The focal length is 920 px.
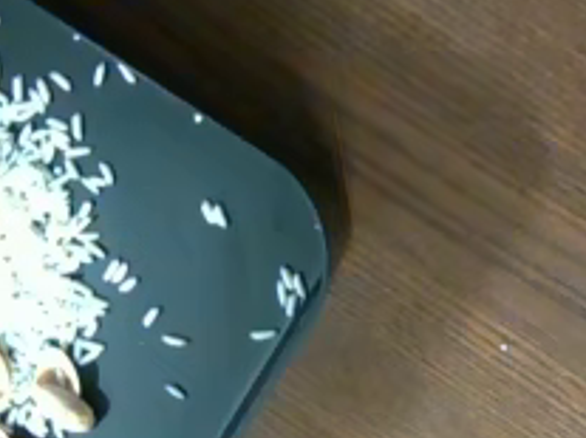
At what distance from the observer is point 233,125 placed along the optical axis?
0.252 meters

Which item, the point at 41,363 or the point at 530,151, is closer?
the point at 530,151

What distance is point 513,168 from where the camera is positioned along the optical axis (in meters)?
0.228

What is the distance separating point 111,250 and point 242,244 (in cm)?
3.7

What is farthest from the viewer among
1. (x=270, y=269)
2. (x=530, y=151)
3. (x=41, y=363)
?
(x=41, y=363)

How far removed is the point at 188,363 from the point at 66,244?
0.045 m

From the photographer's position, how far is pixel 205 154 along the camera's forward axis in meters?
0.250

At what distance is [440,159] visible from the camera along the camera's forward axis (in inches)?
9.21

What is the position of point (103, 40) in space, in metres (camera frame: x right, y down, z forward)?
(-0.048, -0.047, 0.260)

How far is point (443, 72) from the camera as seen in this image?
0.230 metres

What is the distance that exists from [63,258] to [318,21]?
9.5cm

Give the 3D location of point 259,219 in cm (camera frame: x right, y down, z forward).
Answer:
(-0.8, 0.0, 24.9)

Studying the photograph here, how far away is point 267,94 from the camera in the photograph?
247mm

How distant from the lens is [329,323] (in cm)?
25.2

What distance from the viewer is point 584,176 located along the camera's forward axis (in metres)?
0.221

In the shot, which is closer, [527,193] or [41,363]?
[527,193]

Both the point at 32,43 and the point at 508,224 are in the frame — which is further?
the point at 32,43

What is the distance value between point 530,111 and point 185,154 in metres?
0.091

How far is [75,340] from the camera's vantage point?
0.896 feet

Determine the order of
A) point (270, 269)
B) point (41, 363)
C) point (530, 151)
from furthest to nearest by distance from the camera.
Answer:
point (41, 363) → point (270, 269) → point (530, 151)

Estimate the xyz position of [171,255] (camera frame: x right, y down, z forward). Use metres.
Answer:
(-0.031, 0.010, 0.260)

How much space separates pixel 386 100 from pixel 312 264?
47 millimetres

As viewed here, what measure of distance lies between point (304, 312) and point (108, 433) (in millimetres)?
69
